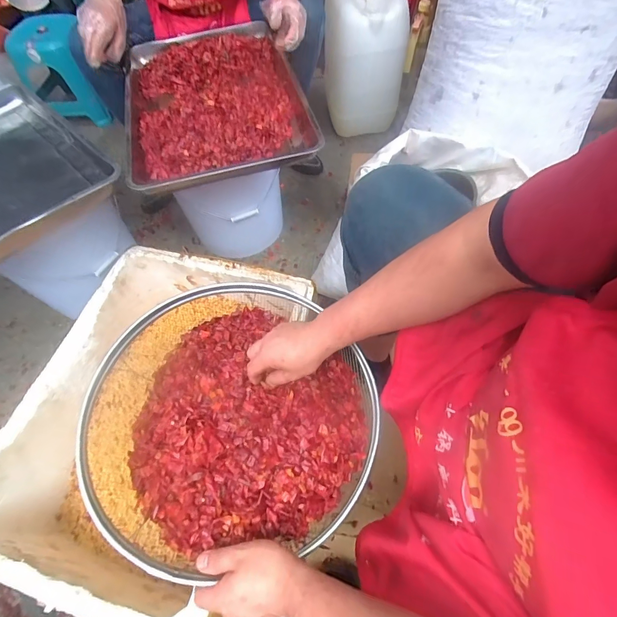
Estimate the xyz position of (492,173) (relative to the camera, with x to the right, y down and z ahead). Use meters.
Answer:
(0.479, -0.352, 0.921)

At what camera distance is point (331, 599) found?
318 mm

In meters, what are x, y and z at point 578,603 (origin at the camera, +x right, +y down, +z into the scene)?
(0.156, 0.170, 0.203)

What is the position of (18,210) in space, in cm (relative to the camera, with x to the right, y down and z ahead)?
(-58.2, -19.7, 70.9)

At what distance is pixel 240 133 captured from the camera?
735 millimetres

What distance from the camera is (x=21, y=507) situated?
25.22 inches

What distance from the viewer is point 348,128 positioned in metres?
1.367

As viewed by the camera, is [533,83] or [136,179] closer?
[136,179]

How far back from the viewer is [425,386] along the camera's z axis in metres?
0.464

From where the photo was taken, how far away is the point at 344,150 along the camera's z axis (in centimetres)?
137.4

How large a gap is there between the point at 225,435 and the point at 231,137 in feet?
1.917

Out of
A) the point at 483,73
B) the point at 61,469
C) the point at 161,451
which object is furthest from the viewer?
the point at 483,73

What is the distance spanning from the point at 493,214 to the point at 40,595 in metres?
0.733

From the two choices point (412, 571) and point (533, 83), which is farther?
point (533, 83)

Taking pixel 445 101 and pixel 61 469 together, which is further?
pixel 445 101

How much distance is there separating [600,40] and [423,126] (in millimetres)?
420

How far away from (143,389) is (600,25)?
1307 mm

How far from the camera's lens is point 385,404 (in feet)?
1.599

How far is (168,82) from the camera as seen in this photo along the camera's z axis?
88.1cm

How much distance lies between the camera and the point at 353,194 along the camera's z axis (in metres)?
0.521

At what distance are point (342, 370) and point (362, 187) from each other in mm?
279

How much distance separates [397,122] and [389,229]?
1031 mm

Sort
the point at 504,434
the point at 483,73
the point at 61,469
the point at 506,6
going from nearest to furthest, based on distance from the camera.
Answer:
1. the point at 504,434
2. the point at 61,469
3. the point at 506,6
4. the point at 483,73
